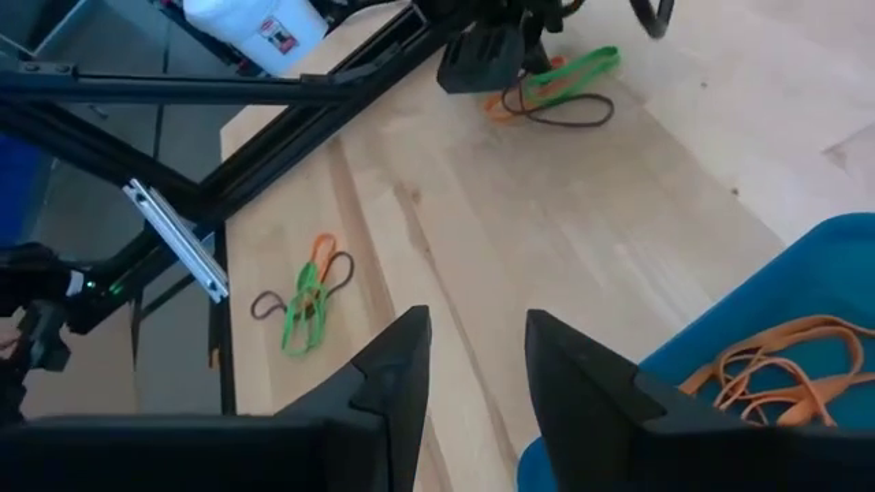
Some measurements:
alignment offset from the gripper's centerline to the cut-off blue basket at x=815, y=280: 0.162m to the right, then 0.029m down
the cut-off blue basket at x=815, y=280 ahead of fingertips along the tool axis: 0.088m
